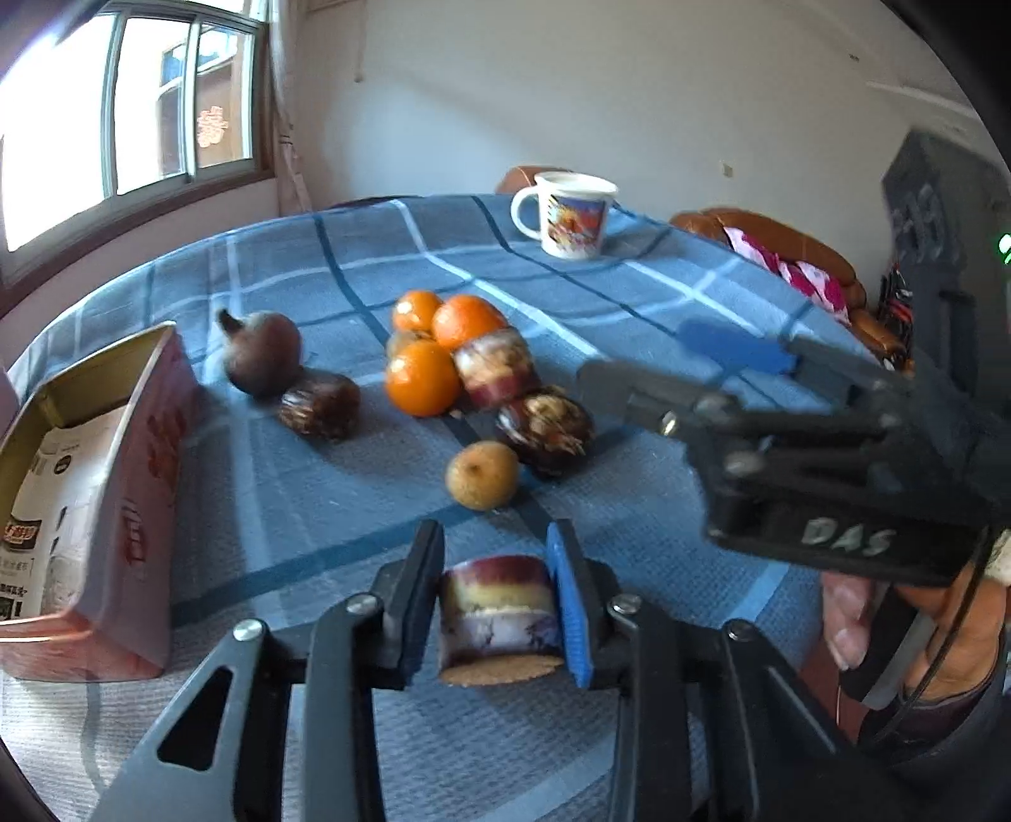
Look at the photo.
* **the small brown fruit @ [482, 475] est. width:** 27 millimeters
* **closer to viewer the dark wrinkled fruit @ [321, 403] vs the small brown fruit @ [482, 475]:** the small brown fruit
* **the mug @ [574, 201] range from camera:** 367 millimeters
